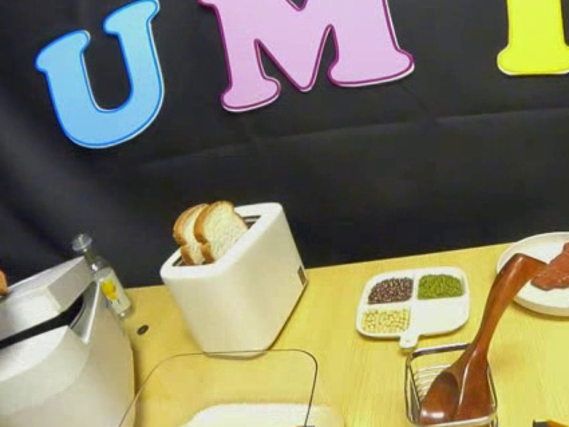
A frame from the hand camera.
- Estimate the real-world distance between pixel (501, 376) and pixel (80, 424). Answer in a sentence.
- The estimated distance from pixel (80, 424) to pixel (501, 376) is 50.2 centimetres.
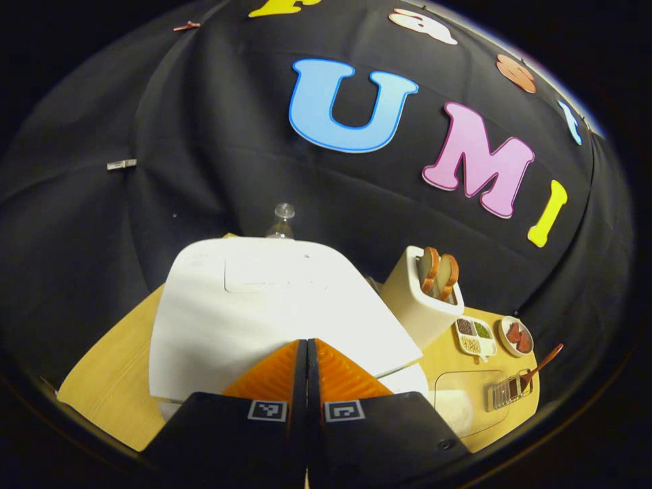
- Estimate the real-world distance between the white rice cooker at (268, 305) and pixel (367, 275). Answer in a sentence.
- The estimated distance from pixel (367, 275) to the white rice cooker at (268, 305) is 48.5 centimetres.
